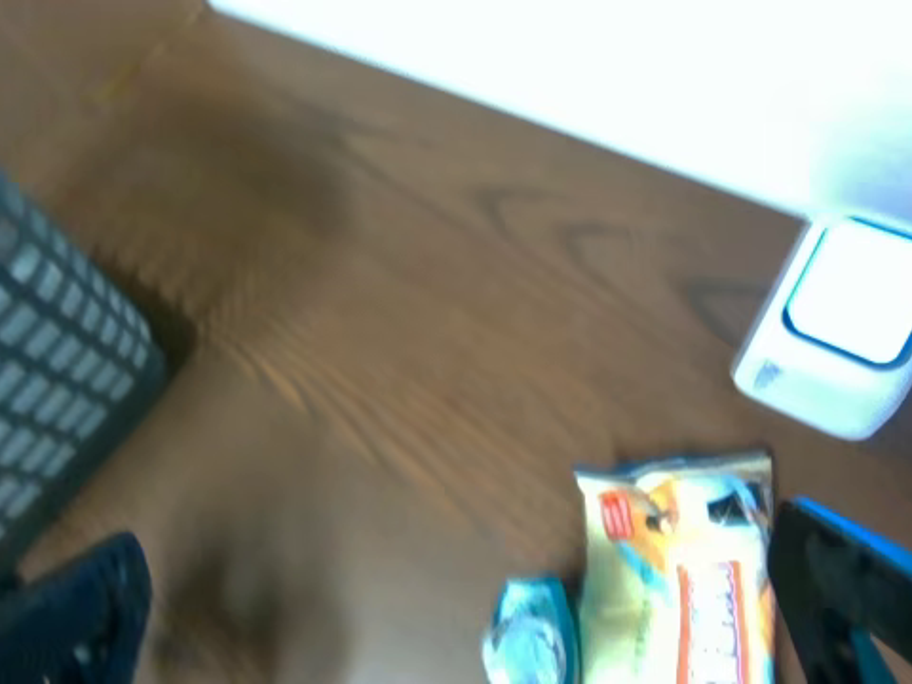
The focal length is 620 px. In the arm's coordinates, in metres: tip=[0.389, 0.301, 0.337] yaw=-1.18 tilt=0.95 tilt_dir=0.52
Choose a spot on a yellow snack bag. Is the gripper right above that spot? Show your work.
Yellow snack bag: pixel (679, 599)
Where the gripper would land: (522, 638)
Gap right in the image: about 0.083 m
Gap up in the image: about 0.028 m
Image right, in the arm's axes = (cos(yaw), sin(yaw)) = (cos(-1.18), sin(-1.18)) = (0.381, -0.925)
Image up, in the arm's axes = (-sin(yaw), cos(yaw)) = (0.925, 0.381)
Move = gap right * image right + gap up * image up = 0.083 * (0.381, -0.925) + 0.028 * (0.925, 0.381) = (0.058, -0.066) m
Target = tip + move = (0.389, 0.301) + (0.058, -0.066) = (0.447, 0.235) m
Length of the move = sqrt(0.058^2 + (-0.066)^2) = 0.088 m
Lined up (within 0.02 m)? 0.088 >= 0.02, so no
